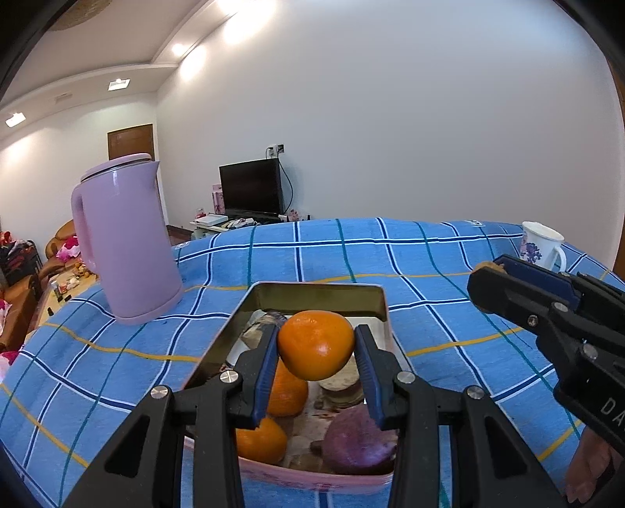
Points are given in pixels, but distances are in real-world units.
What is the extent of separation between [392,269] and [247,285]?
230 mm

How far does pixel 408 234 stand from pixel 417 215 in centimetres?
106.0

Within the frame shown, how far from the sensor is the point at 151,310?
0.28m

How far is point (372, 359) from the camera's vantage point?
0.09m

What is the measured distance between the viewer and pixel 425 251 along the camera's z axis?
0.40 metres

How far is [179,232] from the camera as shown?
343.8 centimetres

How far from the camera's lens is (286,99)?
151.5cm

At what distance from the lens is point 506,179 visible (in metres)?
0.93

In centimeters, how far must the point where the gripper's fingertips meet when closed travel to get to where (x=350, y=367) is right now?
5.9

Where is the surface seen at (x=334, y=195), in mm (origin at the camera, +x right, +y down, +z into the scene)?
(135, -519, 1626)

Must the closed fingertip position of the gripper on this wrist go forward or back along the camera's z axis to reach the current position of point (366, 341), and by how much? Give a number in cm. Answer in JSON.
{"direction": "back", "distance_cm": 2.9}

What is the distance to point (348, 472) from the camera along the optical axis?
96 millimetres

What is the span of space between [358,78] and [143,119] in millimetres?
3884

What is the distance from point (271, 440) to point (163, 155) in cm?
437.8

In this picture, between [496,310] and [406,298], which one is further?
[406,298]

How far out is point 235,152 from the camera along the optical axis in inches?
81.05

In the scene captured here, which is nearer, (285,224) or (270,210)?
(285,224)

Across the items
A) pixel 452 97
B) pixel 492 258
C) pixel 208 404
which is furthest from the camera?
pixel 452 97

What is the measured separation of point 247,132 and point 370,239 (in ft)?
6.61

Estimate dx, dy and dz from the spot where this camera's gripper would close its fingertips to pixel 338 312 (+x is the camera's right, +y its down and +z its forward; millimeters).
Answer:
(28, 16, 151)

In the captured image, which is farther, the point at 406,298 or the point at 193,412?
the point at 406,298

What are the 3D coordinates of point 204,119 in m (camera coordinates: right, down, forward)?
(-1.287, -1.730, 2.167)

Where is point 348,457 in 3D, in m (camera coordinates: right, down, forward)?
(0.017, 0.099, 0.098)

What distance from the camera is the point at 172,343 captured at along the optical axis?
231 millimetres

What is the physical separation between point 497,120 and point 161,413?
1529mm

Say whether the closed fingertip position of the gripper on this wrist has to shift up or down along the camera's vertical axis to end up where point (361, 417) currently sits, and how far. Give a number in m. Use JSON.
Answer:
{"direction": "down", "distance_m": 0.049}

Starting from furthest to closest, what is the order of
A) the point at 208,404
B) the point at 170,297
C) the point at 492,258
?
the point at 492,258, the point at 170,297, the point at 208,404
